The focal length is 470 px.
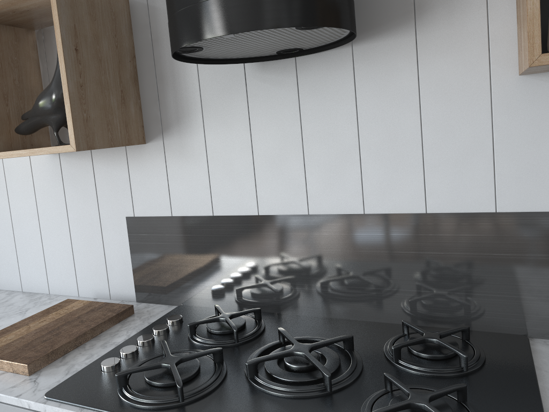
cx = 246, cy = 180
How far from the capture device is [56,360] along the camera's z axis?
4.07 ft

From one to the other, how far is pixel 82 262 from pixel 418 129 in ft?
4.04

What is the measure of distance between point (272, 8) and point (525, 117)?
0.62m

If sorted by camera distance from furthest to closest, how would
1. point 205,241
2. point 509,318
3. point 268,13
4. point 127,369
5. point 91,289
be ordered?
point 91,289 > point 205,241 > point 509,318 > point 127,369 > point 268,13

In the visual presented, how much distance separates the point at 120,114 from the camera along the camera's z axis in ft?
4.65

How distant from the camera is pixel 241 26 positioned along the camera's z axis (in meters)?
0.87

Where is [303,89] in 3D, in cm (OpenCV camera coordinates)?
(15, -24, 127)

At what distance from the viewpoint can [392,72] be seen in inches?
45.7

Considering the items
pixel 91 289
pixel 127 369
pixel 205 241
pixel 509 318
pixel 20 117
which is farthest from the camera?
pixel 91 289

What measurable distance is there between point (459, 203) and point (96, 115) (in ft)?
3.22

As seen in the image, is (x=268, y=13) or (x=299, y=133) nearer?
(x=268, y=13)

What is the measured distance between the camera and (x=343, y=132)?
1.23 metres

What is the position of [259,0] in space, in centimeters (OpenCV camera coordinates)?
(2, -33, 86)

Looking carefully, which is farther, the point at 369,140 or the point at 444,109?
the point at 369,140

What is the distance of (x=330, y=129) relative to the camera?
4.09 feet

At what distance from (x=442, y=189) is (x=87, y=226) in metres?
1.18

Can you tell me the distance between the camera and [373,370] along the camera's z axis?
102 cm

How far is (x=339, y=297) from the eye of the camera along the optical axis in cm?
130

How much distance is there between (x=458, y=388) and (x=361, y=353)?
27 centimetres

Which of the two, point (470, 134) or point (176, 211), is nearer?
point (470, 134)

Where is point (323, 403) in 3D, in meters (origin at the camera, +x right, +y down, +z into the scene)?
(0.15, 0.43, 0.92)

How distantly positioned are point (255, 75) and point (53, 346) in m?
0.91

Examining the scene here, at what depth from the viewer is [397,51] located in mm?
1149
